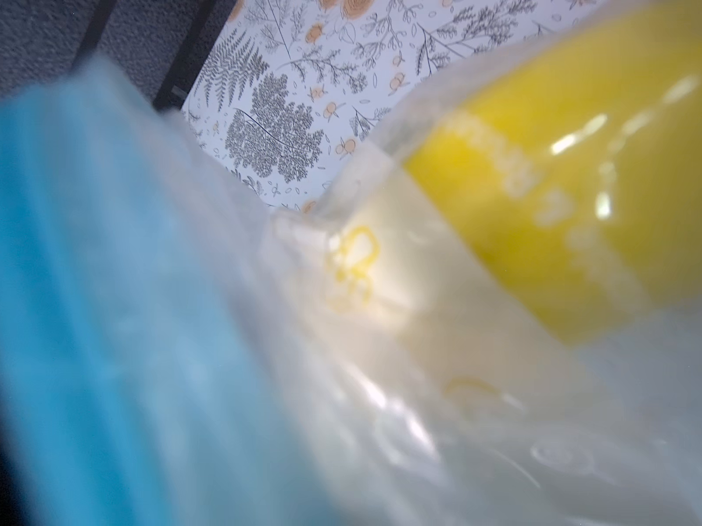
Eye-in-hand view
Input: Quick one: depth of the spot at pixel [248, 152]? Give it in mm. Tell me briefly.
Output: Roughly 343 millimeters.
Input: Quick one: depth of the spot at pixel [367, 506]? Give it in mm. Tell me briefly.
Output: Roughly 97 millimeters.
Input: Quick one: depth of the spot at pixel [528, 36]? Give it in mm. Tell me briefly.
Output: Roughly 199 millimeters.
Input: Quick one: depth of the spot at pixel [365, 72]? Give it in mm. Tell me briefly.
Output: Roughly 271 millimeters.
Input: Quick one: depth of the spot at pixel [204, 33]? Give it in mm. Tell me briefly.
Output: Roughly 453 millimeters.
